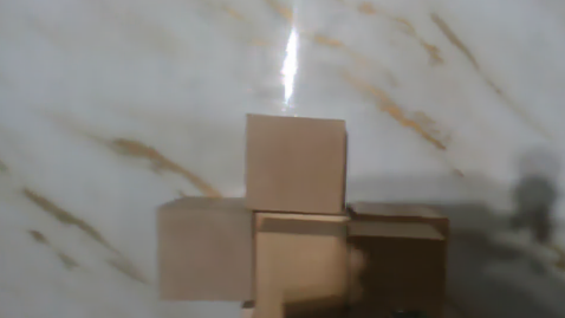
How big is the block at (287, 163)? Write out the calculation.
Actual span ~ 5.9 cm
Opposite edges: (247, 162), (346, 166)
Apparent span = sqrt((346 - 247)**2 + (166 - 162)**2) = 99 px
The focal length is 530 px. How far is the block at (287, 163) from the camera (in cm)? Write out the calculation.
Depth = focal length * actual span / apparent span = 530 * 5.9 / 99 = 31.6 cm
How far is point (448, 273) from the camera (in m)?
0.389
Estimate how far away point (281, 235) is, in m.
0.279
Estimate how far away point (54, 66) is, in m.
0.368
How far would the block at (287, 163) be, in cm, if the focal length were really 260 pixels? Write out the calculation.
Depth = focal length * actual span / apparent span = 260 * 5.9 / 99 = 15.5 cm
